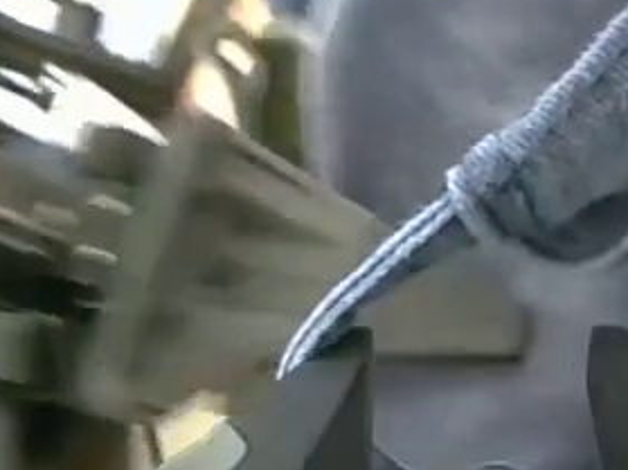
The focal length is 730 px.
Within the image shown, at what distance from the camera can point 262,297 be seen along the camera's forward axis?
0.152 metres

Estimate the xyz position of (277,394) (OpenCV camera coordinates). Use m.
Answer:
(-0.004, 0.018, 0.082)

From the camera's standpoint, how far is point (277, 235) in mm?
156

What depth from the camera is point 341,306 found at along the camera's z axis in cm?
10.1

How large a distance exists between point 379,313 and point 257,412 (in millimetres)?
66

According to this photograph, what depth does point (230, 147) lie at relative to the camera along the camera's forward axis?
153 mm

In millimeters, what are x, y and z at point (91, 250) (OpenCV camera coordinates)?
(-41, 3, 144)

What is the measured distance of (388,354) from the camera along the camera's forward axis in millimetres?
139

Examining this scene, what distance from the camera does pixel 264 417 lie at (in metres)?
0.077

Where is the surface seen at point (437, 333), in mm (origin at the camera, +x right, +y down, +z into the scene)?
(24, 19, 137)

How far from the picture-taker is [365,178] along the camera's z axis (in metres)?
0.156

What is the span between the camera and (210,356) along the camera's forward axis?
14.7cm

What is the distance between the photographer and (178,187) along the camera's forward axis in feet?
0.475
